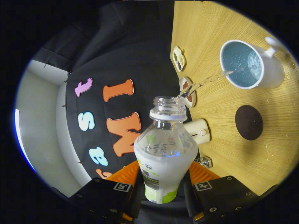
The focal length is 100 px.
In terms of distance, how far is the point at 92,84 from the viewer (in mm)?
891

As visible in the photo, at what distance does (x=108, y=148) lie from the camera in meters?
0.780

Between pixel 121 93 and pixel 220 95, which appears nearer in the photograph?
pixel 220 95

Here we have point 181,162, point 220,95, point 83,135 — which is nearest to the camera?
point 181,162

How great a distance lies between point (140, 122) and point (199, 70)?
0.547m

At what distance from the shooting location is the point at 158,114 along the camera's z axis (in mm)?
81

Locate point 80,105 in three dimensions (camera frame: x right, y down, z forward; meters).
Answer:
(-0.739, -0.085, 0.905)

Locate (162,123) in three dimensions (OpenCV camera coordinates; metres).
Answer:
(0.011, 0.011, 0.083)

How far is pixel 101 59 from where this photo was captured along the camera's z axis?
2.998 feet

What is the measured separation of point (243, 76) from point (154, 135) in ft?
0.466

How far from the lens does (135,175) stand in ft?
0.290

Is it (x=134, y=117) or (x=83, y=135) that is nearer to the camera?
(x=134, y=117)

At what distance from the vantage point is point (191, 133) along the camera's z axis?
0.354m

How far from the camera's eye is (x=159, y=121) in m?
0.084

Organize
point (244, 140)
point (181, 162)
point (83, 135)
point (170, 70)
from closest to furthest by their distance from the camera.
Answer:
point (181, 162) < point (244, 140) < point (170, 70) < point (83, 135)

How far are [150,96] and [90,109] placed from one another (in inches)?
23.46

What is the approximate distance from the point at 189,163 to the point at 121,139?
2.432ft

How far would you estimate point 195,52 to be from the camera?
0.313 m

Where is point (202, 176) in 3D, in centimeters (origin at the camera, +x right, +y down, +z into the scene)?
(5.1, 7.5, 7.3)

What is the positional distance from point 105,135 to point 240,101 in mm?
896

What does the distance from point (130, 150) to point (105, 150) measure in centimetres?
25.6

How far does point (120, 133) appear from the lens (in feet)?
2.464

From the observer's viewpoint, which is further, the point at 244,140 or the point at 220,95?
the point at 220,95
